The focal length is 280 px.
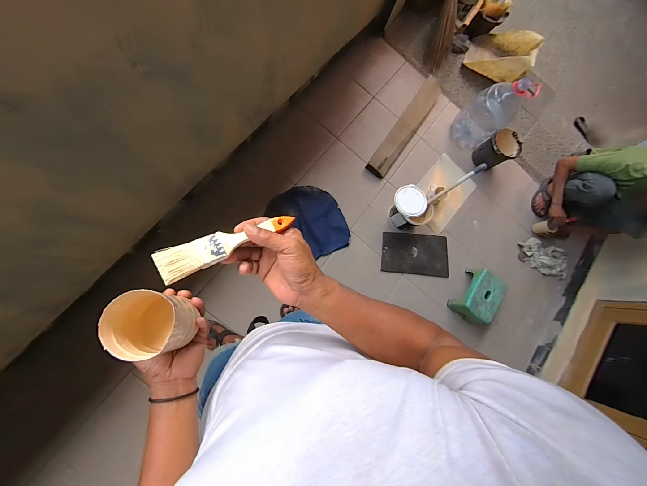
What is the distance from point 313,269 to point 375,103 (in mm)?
1686

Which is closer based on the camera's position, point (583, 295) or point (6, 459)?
point (6, 459)

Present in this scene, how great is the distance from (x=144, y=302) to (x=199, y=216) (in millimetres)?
1090

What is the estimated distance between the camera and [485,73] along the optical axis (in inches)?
68.33

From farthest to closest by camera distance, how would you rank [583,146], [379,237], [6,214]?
1. [583,146]
2. [379,237]
3. [6,214]

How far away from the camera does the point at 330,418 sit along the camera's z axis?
0.741 ft

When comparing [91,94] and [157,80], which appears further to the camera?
[157,80]

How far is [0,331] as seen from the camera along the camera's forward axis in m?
0.94

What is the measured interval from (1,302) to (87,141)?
2.041 feet

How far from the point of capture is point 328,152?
5.400 feet

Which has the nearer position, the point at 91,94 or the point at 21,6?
the point at 21,6

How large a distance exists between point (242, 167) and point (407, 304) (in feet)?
3.87

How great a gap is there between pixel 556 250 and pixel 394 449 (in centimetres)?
214.2

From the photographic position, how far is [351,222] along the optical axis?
156.5 centimetres

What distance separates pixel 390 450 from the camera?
19.0cm

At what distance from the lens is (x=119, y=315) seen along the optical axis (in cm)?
37.0

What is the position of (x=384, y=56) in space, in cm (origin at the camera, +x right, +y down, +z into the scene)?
(39.8, -121.4, 181.5)

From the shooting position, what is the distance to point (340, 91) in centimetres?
170.5

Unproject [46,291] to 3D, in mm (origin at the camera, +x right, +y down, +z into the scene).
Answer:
(-976, 171, 983)

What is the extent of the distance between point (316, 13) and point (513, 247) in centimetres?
167.3

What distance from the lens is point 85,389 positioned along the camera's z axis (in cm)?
121.4

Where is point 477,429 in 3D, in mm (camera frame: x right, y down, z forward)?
(109, 132, 198)

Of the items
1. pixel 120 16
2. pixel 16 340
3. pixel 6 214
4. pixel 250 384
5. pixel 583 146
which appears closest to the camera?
pixel 250 384
